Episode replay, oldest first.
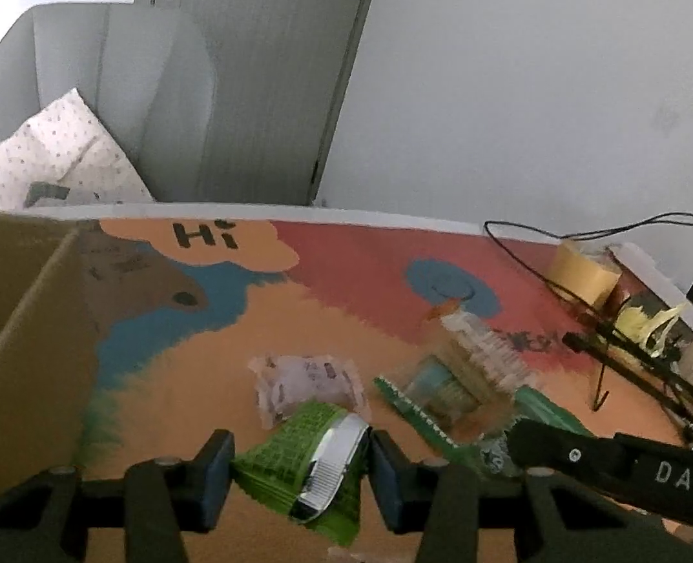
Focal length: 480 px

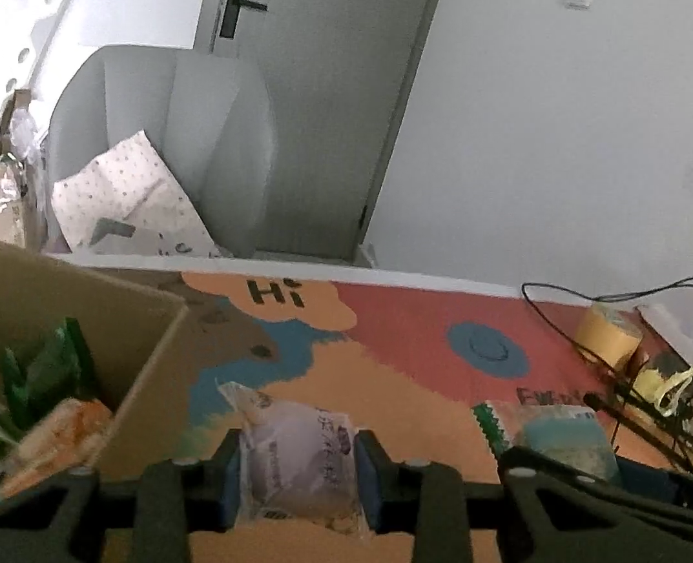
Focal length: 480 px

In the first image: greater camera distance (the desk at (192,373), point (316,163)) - point (316,163)
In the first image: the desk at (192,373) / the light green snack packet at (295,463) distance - 15 cm
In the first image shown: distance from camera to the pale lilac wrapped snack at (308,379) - 25 cm
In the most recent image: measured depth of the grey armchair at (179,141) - 94 cm
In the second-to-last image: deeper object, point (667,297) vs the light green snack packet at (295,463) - point (667,297)
